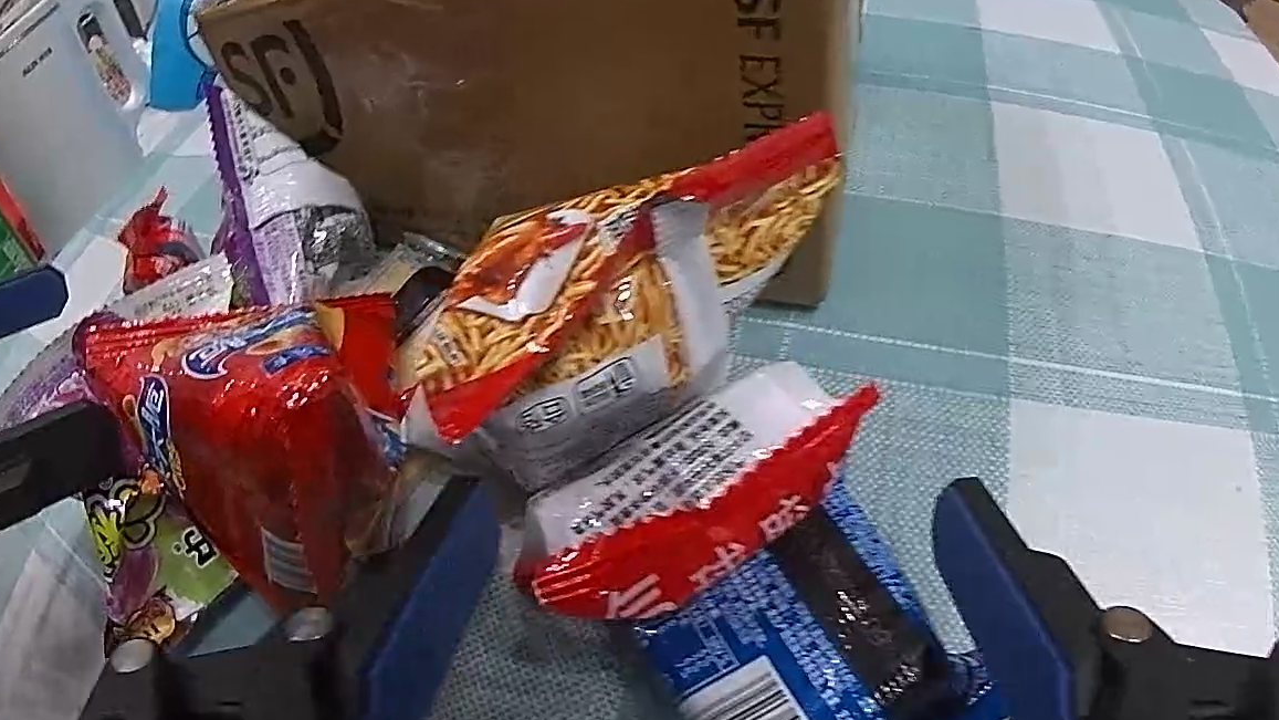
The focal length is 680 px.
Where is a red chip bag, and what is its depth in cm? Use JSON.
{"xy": [710, 483], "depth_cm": 11.0}
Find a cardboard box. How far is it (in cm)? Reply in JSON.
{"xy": [525, 29], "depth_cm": 14.5}
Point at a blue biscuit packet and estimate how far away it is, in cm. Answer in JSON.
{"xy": [820, 692], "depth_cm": 10.4}
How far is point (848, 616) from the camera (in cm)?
11.2
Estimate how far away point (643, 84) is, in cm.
15.0
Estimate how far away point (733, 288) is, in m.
0.127
